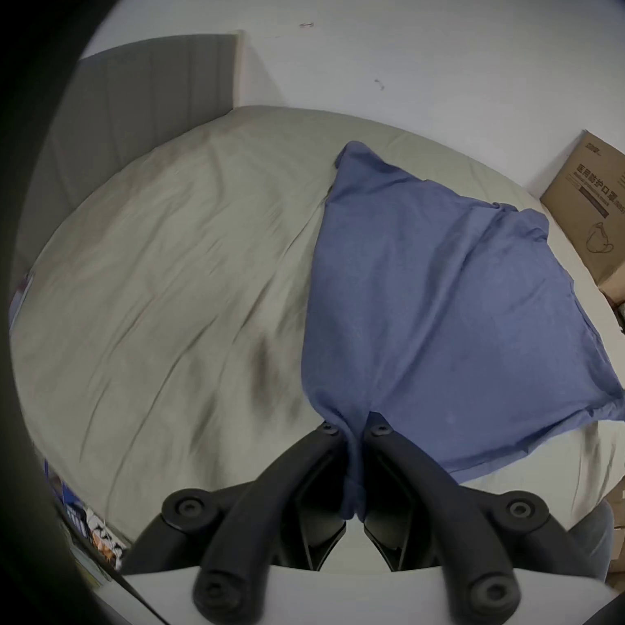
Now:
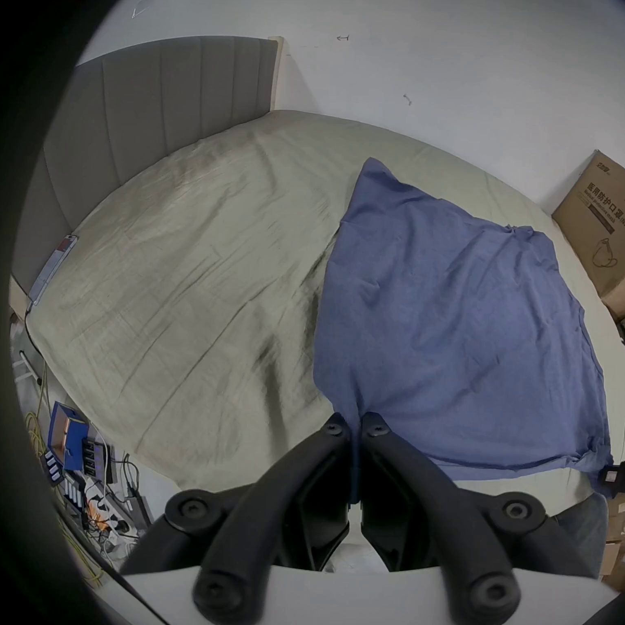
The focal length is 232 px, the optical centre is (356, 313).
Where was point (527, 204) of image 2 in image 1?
[514, 188]
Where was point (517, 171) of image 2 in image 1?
[501, 154]
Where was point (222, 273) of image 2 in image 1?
[156, 317]
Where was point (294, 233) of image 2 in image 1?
[239, 253]
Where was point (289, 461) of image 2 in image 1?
on the gripper
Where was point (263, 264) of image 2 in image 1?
[200, 301]
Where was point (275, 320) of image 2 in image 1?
[216, 379]
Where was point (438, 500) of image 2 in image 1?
on the gripper
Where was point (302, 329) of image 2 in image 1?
[248, 388]
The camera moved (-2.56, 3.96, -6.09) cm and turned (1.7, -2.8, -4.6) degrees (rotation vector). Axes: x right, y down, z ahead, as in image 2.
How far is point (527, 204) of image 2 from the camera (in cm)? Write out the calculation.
Same point in image 1: (514, 188)
Lens distortion: too large to triangulate
Depth by eye ≈ 75.5 cm
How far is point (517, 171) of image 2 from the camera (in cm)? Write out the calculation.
Same point in image 1: (501, 154)
Lens distortion: too large to triangulate
Depth by eye ≈ 78.5 cm
